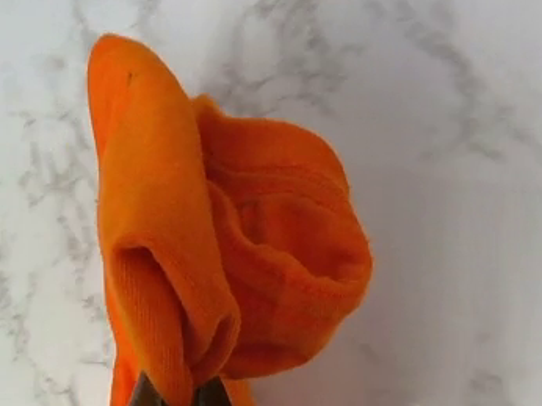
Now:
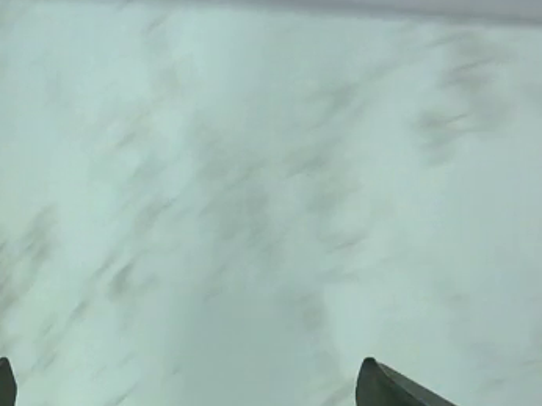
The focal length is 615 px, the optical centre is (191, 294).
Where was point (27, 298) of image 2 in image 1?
out of view
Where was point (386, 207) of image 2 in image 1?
hidden
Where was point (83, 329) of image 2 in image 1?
out of view
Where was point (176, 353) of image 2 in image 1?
out of view
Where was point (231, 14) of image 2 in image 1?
out of view
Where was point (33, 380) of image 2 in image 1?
out of view
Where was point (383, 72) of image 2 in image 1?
out of view
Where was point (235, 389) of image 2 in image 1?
out of view
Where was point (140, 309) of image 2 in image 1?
out of view
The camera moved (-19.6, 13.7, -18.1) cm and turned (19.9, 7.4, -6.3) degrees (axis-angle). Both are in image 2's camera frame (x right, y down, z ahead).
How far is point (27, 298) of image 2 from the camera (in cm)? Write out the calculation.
Match in image 1: out of view, so can't triangulate
Estimated depth: about 49.7 cm
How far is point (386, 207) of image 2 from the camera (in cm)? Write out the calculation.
Match in image 1: hidden, so can't triangulate
Estimated depth: about 47.4 cm
